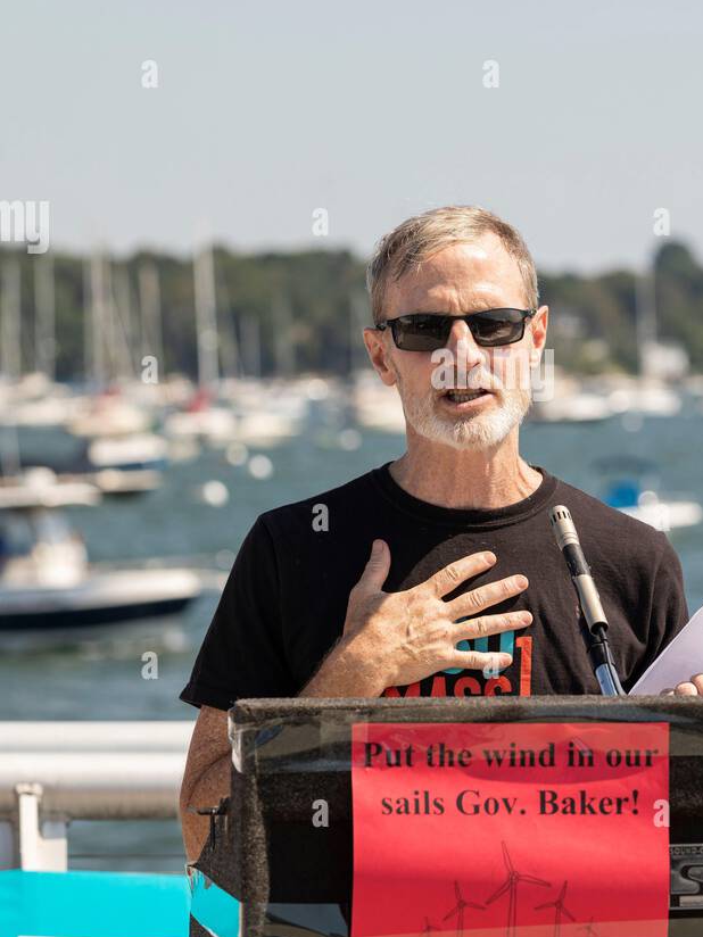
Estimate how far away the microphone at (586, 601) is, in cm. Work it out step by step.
Edges: (560, 505), (615, 697)
True size across the line of sight ≈ 25.9 cm
Apparent size = sqrt((615 - 560)^2 + (697 - 505)^2) = 200 px
Focal length ≈ 1850 px
Distance = focal length * true size / apparent size = 1850 * 25.9 / 200 = 239.6 cm
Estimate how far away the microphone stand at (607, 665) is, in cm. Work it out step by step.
Edges: (596, 624), (616, 698)
True size across the line of sight ≈ 9.8 cm
Apparent size = sqrt((616 - 596)^2 + (698 - 624)^2) = 77 px
Distance = focal length * true size / apparent size = 1850 * 9.8 / 77 = 235.5 cm
